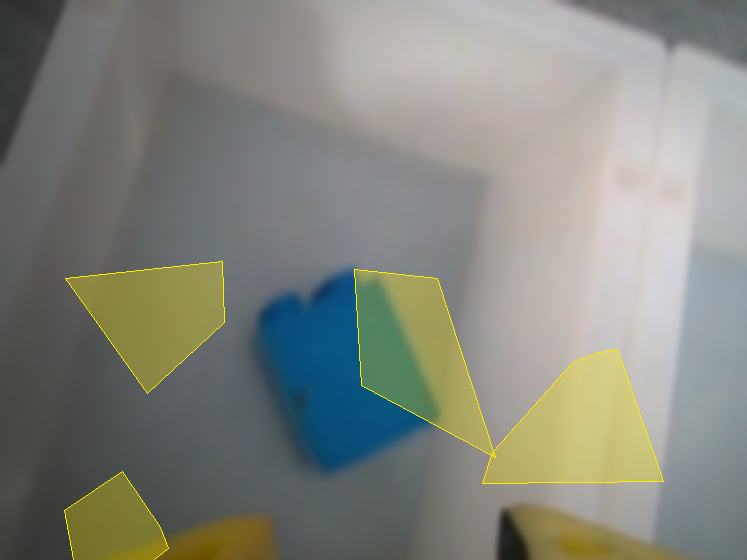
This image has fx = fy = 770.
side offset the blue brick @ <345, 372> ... left: 0.9 centimetres
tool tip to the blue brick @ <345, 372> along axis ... 8.3 centimetres
